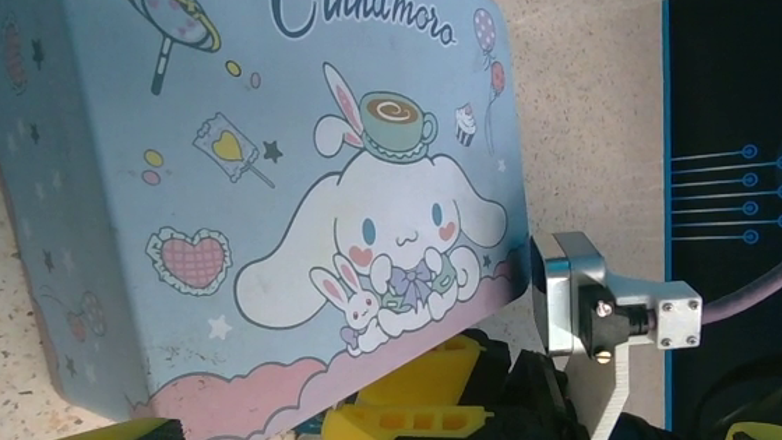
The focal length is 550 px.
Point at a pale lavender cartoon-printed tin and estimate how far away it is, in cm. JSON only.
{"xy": [261, 169], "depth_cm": 13.8}
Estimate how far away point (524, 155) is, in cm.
40.1
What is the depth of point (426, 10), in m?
0.191
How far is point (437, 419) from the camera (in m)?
0.207
